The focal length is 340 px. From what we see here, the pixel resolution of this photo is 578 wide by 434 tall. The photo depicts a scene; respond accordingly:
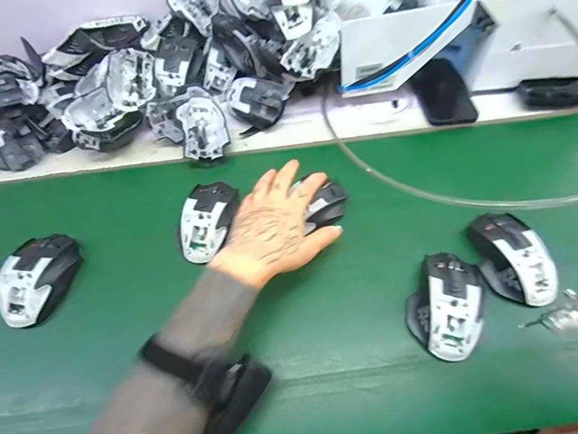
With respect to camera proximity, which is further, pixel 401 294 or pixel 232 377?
pixel 401 294

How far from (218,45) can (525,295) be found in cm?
55.3

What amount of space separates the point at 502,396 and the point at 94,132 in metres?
0.620

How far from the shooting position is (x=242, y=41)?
1.759 feet

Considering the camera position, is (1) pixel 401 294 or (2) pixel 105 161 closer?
(1) pixel 401 294

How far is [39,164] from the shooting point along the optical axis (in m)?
0.541

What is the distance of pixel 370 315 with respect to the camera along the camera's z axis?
413mm

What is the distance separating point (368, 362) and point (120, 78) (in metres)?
0.543

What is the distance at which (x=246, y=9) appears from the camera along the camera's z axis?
21.53 inches

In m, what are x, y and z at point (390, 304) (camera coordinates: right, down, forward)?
(0.124, 0.107, 0.416)

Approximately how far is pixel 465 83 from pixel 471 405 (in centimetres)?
47.8

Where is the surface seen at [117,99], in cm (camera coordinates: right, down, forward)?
(-26.2, -18.0, 52.0)

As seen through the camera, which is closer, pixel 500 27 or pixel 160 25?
pixel 500 27

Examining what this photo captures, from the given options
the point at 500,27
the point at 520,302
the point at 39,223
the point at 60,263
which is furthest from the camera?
the point at 39,223

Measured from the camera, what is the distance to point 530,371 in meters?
0.361

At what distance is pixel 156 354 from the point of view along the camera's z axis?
272mm

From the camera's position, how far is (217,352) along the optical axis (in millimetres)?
288

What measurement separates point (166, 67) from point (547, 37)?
0.559 m

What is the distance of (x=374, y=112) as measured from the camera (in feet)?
1.847

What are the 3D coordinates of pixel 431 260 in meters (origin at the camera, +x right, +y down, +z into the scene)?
(0.167, 0.051, 0.399)

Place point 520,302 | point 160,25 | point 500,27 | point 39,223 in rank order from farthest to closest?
point 160,25
point 39,223
point 500,27
point 520,302

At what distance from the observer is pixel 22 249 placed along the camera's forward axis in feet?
1.406

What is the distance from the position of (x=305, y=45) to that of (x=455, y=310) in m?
0.422
